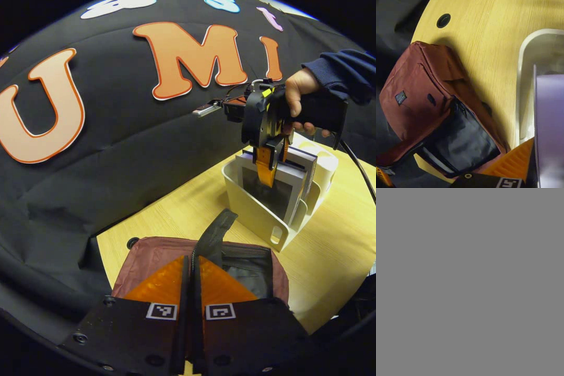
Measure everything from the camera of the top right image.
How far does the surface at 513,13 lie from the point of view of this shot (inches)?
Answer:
Approximately 11.0in
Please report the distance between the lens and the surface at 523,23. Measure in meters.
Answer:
Approximately 0.269m
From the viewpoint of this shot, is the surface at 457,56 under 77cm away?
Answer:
Yes
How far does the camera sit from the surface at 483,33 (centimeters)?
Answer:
Approximately 31.5cm
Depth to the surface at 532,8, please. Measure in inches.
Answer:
Approximately 10.2in
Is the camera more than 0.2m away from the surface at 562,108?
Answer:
No
